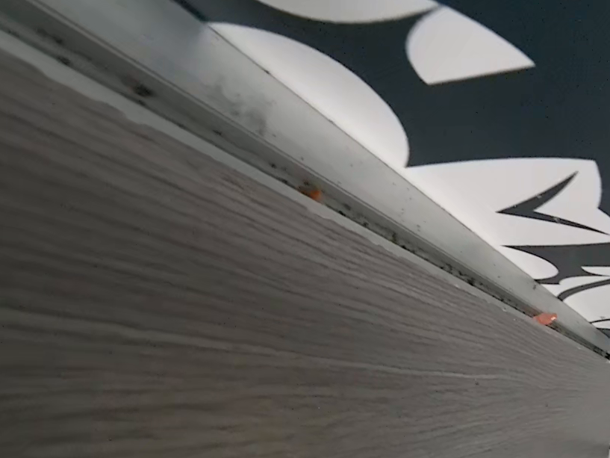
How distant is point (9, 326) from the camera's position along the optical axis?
0.108 meters

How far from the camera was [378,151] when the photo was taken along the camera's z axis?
227 millimetres

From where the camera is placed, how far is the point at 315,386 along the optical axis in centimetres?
16.9

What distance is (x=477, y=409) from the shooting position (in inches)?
10.59

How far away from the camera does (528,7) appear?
4.98 inches

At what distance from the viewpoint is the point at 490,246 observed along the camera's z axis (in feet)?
1.047

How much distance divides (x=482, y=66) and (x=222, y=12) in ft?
0.254

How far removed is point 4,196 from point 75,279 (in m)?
0.018

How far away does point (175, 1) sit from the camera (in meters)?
0.155

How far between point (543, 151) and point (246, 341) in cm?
13.5

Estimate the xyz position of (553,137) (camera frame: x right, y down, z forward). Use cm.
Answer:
(9.4, -3.4, 18.0)

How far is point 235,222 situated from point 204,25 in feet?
0.175

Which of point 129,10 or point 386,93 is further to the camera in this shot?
point 386,93

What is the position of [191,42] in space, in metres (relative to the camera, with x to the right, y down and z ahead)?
(-0.028, -0.047, 0.159)

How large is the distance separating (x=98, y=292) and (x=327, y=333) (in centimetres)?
7.7

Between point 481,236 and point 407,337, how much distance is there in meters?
0.120

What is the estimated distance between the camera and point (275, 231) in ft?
0.525

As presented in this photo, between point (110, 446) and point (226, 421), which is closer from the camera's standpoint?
point (110, 446)

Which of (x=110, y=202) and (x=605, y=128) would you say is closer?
(x=110, y=202)

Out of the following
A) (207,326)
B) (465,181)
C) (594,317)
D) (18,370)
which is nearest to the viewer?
(18,370)

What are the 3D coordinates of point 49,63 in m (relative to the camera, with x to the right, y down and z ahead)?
(-0.048, -0.030, 0.122)

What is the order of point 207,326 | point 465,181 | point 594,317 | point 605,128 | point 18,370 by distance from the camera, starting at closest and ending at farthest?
1. point 18,370
2. point 207,326
3. point 605,128
4. point 465,181
5. point 594,317

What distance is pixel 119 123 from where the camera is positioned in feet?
0.424
